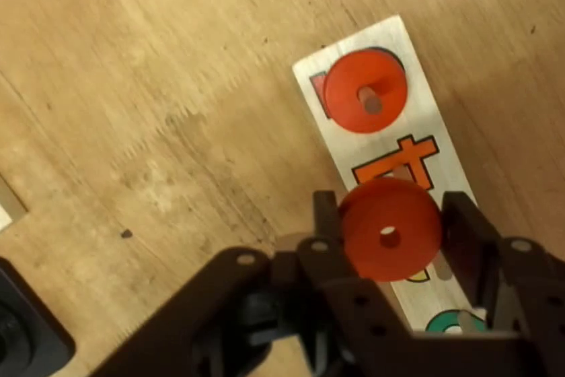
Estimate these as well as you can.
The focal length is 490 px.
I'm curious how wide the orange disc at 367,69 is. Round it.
About 4 cm across.
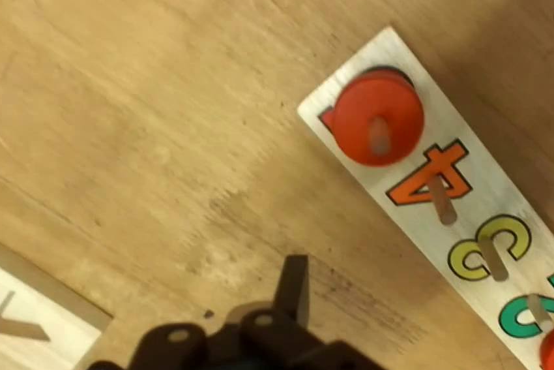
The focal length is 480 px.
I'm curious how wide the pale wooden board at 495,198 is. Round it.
About 6 cm across.
